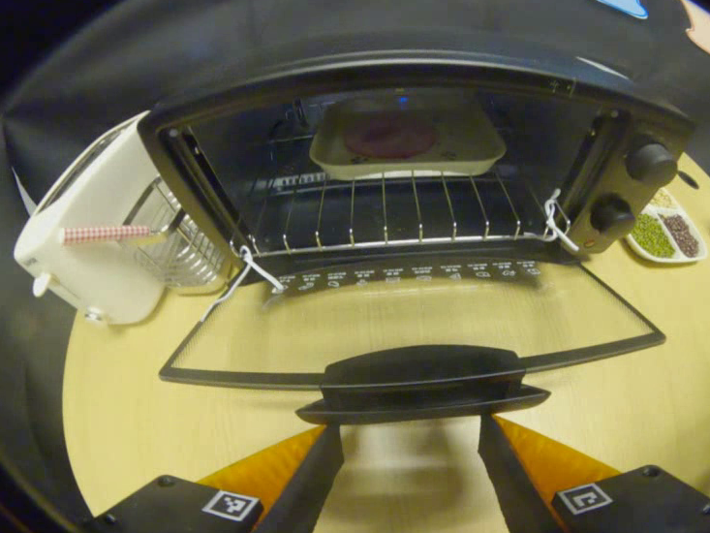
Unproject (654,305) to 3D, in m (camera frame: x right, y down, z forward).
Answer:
(0.280, 0.036, 0.188)

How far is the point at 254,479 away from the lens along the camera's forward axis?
81 millimetres

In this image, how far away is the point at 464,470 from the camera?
0.16 m

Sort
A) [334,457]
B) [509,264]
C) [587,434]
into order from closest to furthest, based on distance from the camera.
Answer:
1. [334,457]
2. [587,434]
3. [509,264]

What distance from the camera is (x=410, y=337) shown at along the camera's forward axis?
0.721ft

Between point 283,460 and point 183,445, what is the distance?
0.601 ft

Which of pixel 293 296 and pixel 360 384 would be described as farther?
pixel 293 296

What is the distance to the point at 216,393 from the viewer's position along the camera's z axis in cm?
22.2

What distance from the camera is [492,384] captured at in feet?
0.36

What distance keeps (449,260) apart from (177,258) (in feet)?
0.84

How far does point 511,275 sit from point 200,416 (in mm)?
299

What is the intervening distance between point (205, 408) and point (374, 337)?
162mm

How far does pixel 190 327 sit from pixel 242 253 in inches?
4.23

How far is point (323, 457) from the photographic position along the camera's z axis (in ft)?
0.34

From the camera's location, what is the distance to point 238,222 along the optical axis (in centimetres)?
22.6

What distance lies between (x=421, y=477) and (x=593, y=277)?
0.24 meters

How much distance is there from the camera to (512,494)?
0.219 feet

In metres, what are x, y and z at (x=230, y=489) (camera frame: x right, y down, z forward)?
(-0.047, 0.083, 0.072)

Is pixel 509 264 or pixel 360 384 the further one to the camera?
pixel 509 264

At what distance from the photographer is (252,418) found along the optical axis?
206 mm

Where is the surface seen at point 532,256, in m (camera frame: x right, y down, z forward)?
(0.155, -0.013, 0.241)

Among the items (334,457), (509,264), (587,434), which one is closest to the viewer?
(334,457)

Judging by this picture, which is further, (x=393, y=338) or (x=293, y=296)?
(x=293, y=296)
